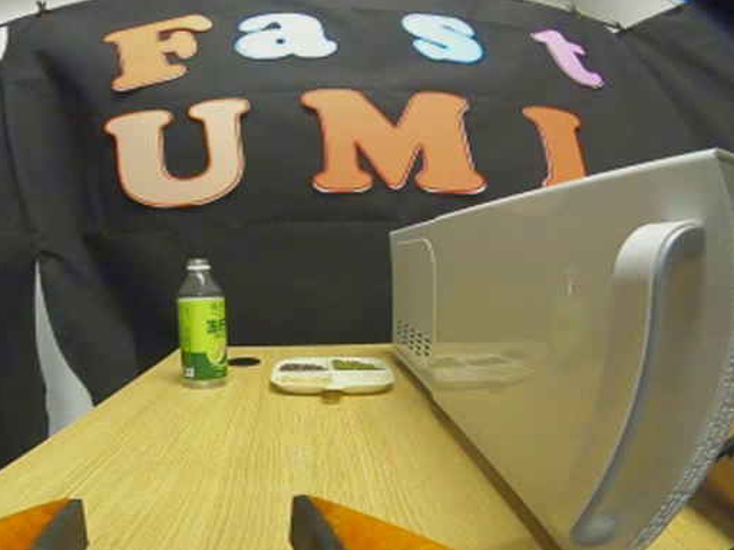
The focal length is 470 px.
Estimate depth: the light wooden table located at x=194, y=491.
Answer:
Around 10.9 in.
Estimate depth: pixel x=172, y=105.
Answer:
Around 35.9 in.
Estimate depth: pixel x=396, y=142.
Answer:
Around 37.6 in.
Estimate depth: pixel x=495, y=166.
Answer:
Around 39.2 in.
Estimate depth: pixel x=185, y=204.
Answer:
Around 36.0 in.
Estimate depth: pixel x=70, y=337.
Answer:
Around 35.9 in.
What depth does the camera see pixel x=79, y=149 at?
Answer:
Around 35.9 in.
